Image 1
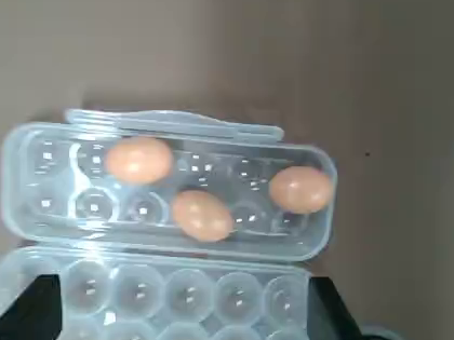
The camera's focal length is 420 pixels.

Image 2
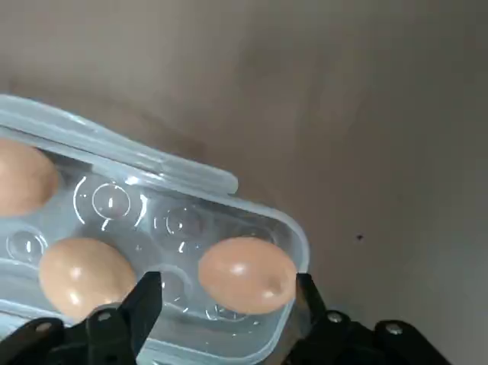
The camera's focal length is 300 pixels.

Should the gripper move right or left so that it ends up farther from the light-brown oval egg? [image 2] Right
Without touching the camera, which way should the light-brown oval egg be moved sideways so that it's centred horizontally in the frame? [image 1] Right
